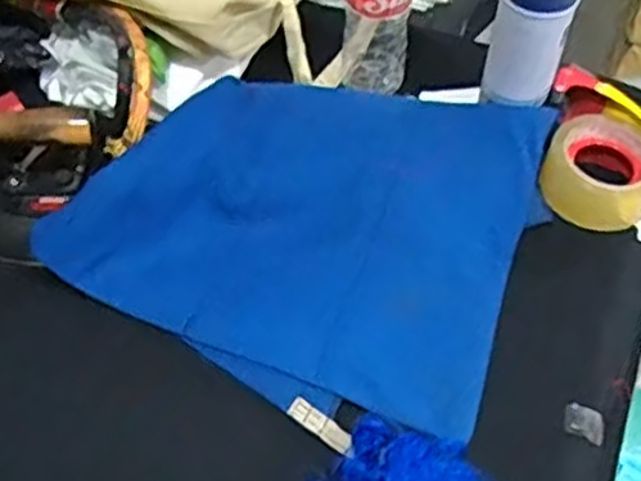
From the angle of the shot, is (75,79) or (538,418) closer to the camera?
(538,418)

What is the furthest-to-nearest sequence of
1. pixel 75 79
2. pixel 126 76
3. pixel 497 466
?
1. pixel 75 79
2. pixel 126 76
3. pixel 497 466

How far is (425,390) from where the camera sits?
659 millimetres

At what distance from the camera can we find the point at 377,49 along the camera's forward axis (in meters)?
0.877

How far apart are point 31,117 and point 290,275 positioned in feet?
0.838

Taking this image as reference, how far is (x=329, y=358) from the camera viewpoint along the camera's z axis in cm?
67.0

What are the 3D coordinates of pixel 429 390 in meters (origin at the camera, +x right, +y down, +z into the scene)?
(0.084, 0.115, 0.659)

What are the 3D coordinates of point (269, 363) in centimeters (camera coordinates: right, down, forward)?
(-4.0, 9.6, 66.4)

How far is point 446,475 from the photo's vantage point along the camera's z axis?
22.66 inches

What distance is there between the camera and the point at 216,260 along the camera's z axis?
2.299 feet

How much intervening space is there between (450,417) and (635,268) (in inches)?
10.26

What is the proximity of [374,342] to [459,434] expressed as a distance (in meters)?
0.095

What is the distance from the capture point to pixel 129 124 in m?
0.713

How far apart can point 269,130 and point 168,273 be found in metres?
0.169

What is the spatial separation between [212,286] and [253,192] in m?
0.096

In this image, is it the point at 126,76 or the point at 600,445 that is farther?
the point at 126,76

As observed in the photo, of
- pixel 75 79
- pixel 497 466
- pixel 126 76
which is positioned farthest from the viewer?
pixel 75 79

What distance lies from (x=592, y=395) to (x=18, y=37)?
612 millimetres

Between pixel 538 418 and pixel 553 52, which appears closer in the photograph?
pixel 538 418

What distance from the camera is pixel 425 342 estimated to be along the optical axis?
0.681m

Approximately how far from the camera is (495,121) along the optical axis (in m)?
0.798

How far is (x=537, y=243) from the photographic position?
2.467 ft

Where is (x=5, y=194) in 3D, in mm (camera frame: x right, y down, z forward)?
(-281, -41, 749)
